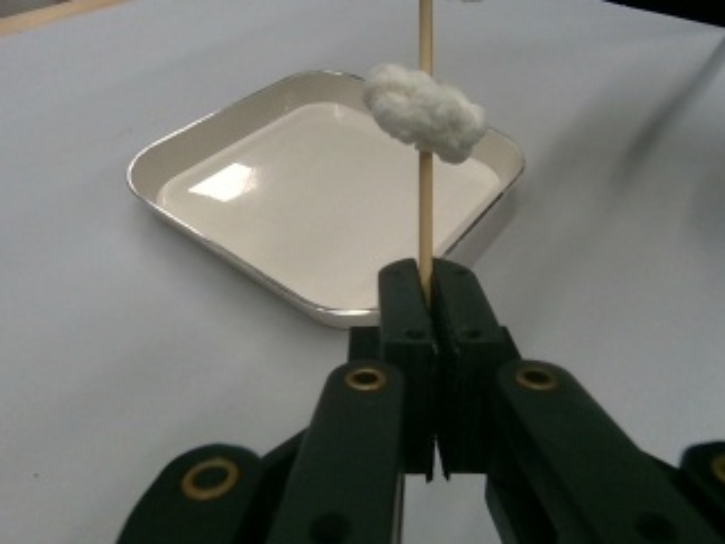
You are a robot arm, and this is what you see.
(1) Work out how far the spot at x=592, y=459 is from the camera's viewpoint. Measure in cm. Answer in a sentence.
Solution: In camera coordinates, the spot at x=592, y=459 has a depth of 5.4 cm.
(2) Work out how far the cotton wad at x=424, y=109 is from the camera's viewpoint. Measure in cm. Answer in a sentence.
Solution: In camera coordinates, the cotton wad at x=424, y=109 has a depth of 9.5 cm.
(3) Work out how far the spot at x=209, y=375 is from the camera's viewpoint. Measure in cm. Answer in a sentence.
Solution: In camera coordinates, the spot at x=209, y=375 has a depth of 17.4 cm.
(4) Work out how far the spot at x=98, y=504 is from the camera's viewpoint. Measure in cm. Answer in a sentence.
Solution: In camera coordinates, the spot at x=98, y=504 has a depth of 14.4 cm.
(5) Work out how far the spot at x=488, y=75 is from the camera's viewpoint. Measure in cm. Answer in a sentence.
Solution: In camera coordinates, the spot at x=488, y=75 has a depth of 34.6 cm.
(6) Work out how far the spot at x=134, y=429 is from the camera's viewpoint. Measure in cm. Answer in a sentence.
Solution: In camera coordinates, the spot at x=134, y=429 has a depth of 16.0 cm.
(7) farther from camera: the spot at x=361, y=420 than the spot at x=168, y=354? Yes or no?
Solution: No.
